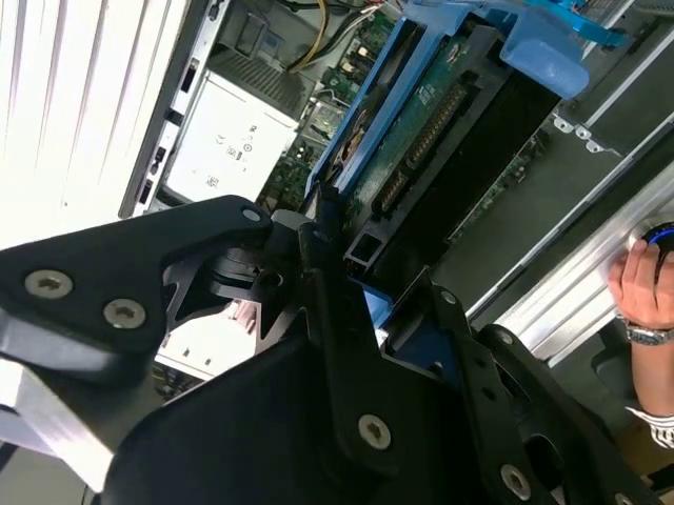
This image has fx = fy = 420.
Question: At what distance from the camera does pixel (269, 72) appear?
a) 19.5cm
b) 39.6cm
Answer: b

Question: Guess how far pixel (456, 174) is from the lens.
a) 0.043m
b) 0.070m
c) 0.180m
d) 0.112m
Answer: d

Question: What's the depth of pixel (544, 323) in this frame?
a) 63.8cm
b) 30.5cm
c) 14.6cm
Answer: a

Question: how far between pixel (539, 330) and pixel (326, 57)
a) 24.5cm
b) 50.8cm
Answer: b

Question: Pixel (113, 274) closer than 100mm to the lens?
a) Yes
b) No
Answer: a

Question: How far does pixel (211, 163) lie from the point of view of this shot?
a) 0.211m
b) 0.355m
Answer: b

